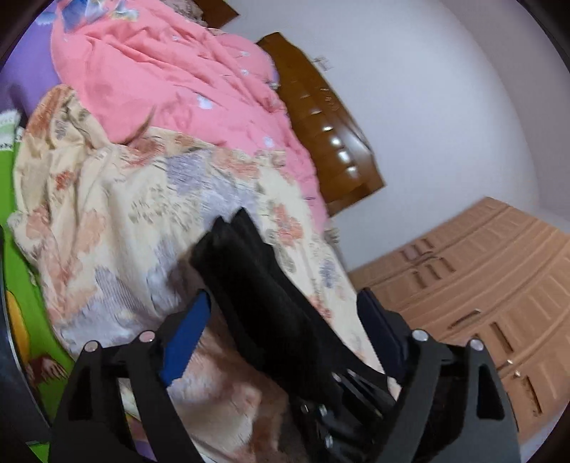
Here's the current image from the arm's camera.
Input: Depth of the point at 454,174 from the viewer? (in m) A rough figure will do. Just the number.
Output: 1.60
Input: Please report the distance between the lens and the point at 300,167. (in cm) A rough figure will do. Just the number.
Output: 127
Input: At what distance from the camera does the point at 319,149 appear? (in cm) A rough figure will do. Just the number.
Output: 170
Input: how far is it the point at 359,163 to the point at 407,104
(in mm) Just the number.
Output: 794
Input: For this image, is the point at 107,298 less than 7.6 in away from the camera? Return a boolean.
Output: True
